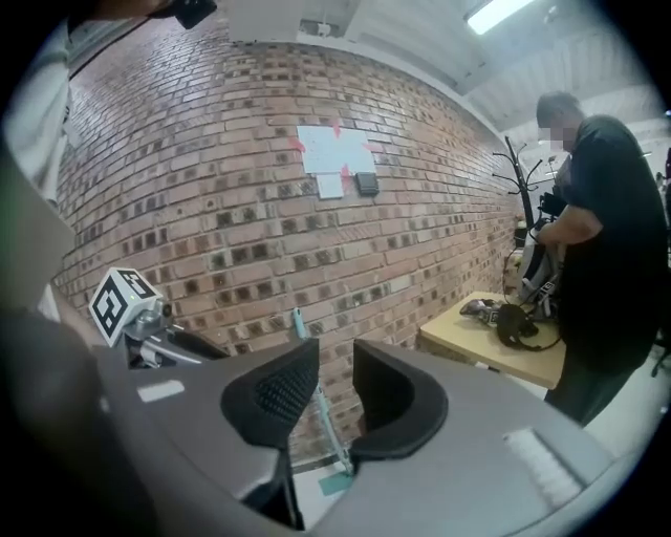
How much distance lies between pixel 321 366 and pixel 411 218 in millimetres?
732

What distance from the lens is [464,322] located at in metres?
0.609

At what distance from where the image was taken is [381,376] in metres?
0.076

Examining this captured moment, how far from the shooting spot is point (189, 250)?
0.394 metres

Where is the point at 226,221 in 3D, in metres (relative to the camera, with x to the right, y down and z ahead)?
(-0.344, -0.132, 0.434)

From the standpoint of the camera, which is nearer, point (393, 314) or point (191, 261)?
point (191, 261)

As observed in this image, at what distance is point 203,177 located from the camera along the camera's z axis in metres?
0.398

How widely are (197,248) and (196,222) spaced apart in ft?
0.267

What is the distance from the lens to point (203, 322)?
0.410 m

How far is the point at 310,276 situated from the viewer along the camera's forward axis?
528 millimetres

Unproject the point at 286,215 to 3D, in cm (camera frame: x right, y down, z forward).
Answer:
(-16.2, -15.8, 49.6)

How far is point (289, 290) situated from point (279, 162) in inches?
17.46

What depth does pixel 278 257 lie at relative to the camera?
492 mm

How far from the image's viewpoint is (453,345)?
0.506 m

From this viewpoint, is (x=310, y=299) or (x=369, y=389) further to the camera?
(x=310, y=299)

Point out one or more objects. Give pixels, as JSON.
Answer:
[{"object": "pole", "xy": [328, 425]}]

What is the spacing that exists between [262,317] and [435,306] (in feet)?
2.655

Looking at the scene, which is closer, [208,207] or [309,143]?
[208,207]
